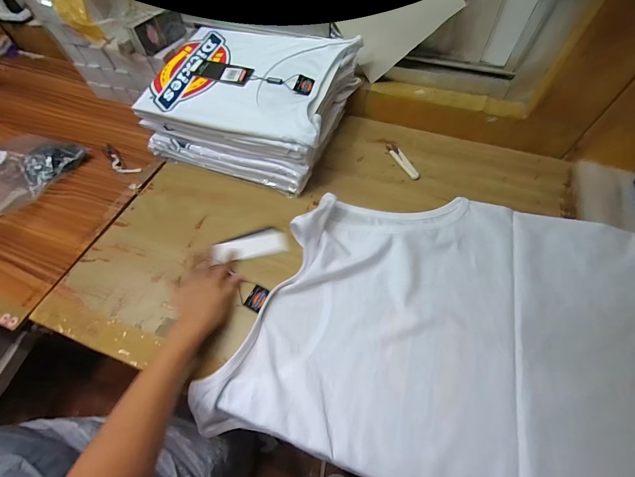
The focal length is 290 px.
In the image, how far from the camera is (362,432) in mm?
358

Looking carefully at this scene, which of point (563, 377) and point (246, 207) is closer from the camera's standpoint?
point (563, 377)

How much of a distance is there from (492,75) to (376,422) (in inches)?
24.98

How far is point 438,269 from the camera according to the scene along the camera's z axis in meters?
0.468

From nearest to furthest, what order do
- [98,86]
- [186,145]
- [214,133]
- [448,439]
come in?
1. [448,439]
2. [214,133]
3. [186,145]
4. [98,86]

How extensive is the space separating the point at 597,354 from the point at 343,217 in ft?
1.327

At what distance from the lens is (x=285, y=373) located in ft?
1.279

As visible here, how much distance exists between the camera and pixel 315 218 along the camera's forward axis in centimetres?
46.1

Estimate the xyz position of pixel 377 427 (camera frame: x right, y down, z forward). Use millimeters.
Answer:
(73, 231, 361)

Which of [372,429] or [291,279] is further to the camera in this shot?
[291,279]

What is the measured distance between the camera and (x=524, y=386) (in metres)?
0.380

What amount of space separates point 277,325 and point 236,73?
456 mm

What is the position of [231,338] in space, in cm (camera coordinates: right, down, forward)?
(-12.2, 14.3, 42.1)

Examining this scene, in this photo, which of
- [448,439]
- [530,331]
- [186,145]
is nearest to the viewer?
[448,439]

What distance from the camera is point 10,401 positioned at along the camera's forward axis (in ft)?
3.020

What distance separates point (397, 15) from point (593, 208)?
0.486 m

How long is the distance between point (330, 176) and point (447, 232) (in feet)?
0.775

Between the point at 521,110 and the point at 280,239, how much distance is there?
513mm

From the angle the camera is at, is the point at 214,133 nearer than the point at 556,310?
No

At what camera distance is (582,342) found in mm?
405

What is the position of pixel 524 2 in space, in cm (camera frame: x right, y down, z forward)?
(33.1, -37.7, 47.2)

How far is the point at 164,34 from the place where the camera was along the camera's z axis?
1.918ft

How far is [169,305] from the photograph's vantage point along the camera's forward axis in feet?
1.475
